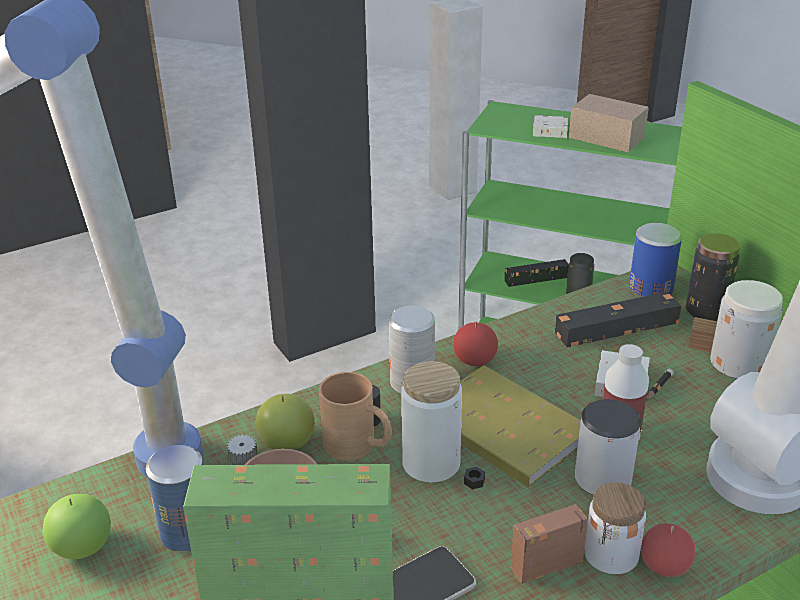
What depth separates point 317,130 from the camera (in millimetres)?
2703

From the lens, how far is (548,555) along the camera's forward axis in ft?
3.832

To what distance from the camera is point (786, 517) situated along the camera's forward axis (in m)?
1.259

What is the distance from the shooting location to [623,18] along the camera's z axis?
4177 mm

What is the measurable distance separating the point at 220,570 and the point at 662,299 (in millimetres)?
930

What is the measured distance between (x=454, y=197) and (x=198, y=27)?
227.3 cm

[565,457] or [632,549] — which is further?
[565,457]

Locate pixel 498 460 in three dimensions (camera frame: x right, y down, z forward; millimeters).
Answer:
(131, 214, 1333)

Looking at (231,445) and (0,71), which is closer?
(0,71)

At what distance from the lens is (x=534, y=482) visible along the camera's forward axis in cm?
131.6

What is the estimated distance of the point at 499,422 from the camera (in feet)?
4.553

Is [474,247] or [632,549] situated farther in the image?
[474,247]

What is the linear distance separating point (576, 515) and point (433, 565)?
0.180 metres

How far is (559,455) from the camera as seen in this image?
1.343 m

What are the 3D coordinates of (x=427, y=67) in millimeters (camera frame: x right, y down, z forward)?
(139, -1176, 5057)

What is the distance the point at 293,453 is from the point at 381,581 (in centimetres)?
40.1

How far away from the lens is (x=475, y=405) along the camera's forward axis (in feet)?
4.655
